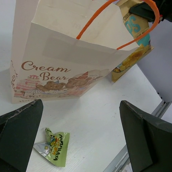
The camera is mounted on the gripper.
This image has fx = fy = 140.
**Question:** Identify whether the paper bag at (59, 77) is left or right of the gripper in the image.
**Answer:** left

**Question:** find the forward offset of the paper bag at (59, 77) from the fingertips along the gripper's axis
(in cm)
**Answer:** approximately 11.4 cm

